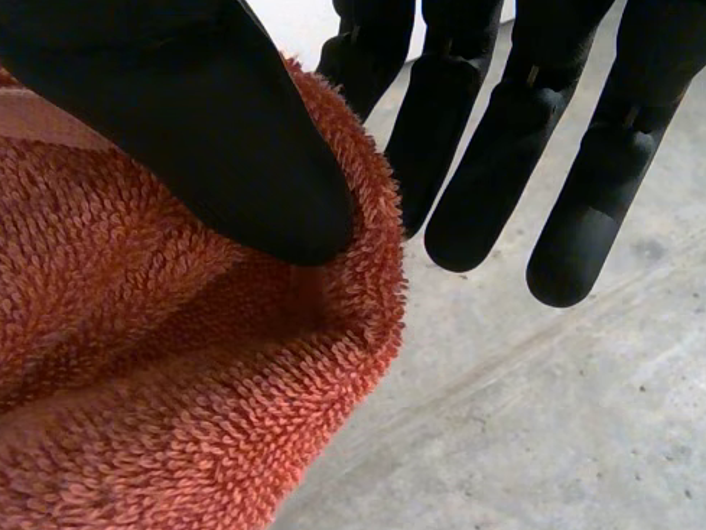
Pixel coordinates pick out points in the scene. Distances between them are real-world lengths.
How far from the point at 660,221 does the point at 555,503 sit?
1.495ft

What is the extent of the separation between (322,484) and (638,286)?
499 mm

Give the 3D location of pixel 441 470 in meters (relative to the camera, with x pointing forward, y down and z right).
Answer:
(0.646, 0.238, 0.102)

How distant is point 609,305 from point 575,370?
4.50 inches

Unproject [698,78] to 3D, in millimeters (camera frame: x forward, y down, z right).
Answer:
(990, -335, 618)

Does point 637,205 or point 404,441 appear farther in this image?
point 637,205

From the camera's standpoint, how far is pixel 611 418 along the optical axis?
2.186 ft

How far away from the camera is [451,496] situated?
629 mm

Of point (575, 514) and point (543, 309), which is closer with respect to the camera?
point (575, 514)

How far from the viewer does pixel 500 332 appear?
738mm

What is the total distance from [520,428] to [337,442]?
8.69 inches

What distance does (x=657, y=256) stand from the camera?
2.592ft

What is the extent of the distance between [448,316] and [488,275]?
0.090 meters

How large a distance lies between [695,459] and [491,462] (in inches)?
9.47

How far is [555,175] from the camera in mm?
884

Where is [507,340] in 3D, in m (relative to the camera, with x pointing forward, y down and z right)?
(0.732, 0.098, 0.202)

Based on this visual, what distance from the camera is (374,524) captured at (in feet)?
2.029

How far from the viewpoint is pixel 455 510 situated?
2.034 feet

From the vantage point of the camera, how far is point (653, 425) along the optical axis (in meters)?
0.659

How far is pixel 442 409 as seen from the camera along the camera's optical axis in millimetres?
686
